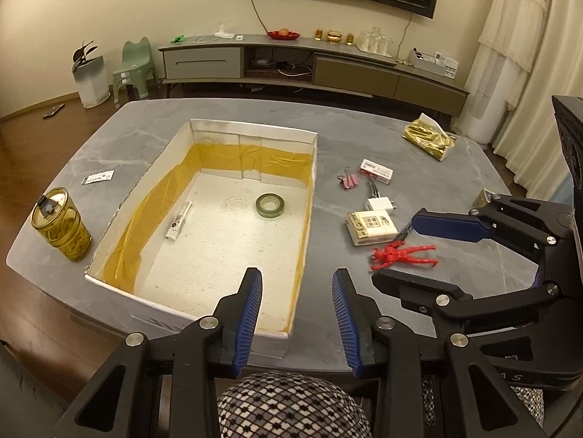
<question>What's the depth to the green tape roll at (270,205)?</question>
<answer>Roughly 43.3 cm</answer>
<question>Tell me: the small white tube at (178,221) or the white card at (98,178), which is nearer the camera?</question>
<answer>The small white tube</answer>
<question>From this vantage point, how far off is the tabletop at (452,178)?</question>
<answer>Roughly 55.6 cm</answer>
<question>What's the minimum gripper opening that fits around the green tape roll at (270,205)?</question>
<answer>Roughly 5.0 cm</answer>
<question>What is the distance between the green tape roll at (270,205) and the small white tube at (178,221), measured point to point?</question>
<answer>Roughly 15.9 cm</answer>
